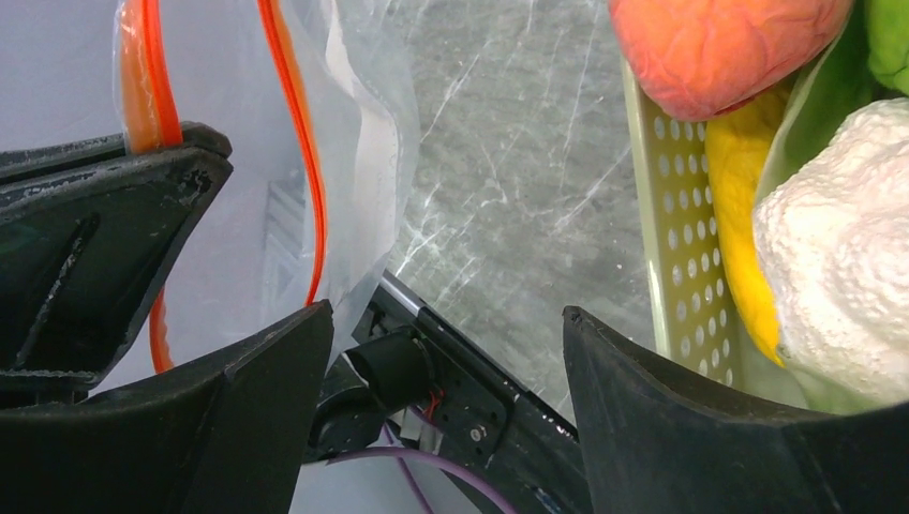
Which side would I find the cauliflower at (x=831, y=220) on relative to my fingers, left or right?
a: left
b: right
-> b
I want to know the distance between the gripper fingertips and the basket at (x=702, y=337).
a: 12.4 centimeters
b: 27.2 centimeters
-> a
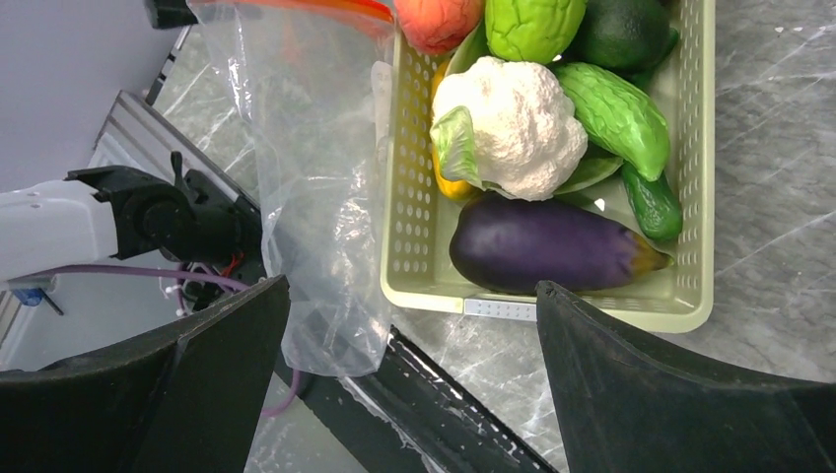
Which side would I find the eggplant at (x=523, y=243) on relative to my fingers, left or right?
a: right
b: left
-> a
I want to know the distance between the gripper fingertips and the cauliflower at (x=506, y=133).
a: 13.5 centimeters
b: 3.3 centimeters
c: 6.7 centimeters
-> a
